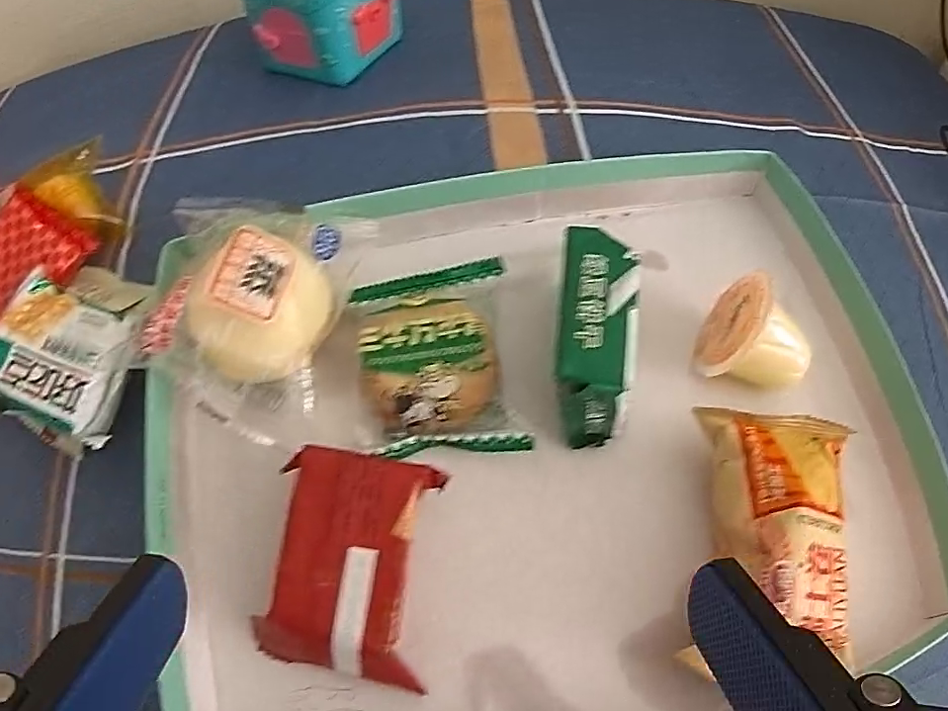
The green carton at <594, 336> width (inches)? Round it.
That'd be about 1 in.
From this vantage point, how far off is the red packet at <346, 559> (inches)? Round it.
It's roughly 7 in from the lens.
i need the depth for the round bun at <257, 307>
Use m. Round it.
0.20 m.
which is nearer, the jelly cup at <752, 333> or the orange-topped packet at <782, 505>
The orange-topped packet is the nearer one.
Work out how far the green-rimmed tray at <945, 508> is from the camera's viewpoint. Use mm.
170 mm.
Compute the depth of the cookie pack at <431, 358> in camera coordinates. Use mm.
It's roughly 214 mm from the lens.
